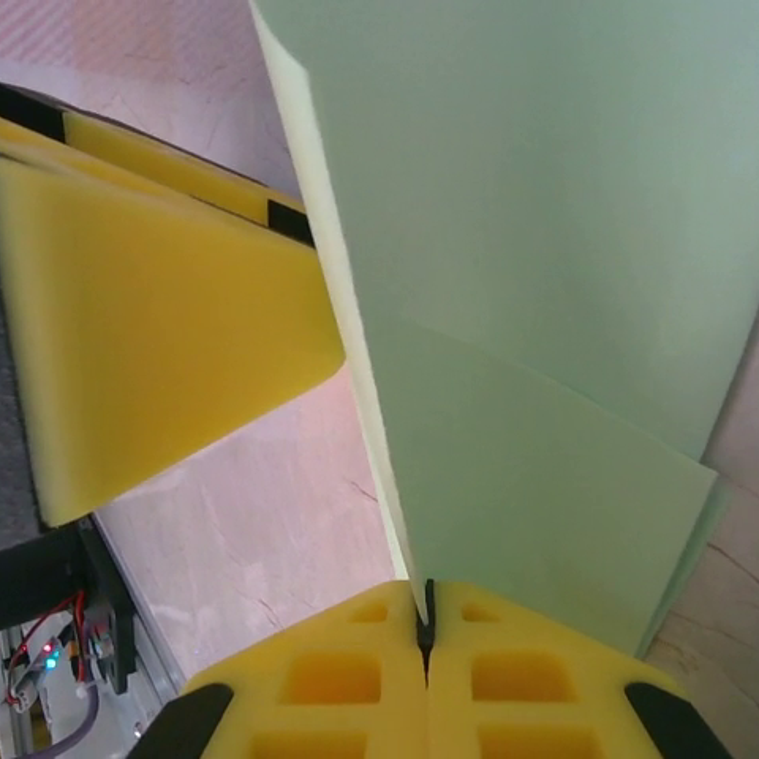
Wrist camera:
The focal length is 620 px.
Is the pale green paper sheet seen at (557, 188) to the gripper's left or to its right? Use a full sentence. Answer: To center on the pale green paper sheet seen at (557, 188), the arm must translate right.
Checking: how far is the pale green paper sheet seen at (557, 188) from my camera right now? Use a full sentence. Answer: The range from the camera to the pale green paper sheet seen at (557, 188) is 7.4 cm.
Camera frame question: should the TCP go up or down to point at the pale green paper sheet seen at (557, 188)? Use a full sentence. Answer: In the camera picture, the vertical way to aim at the pale green paper sheet seen at (557, 188) is up.
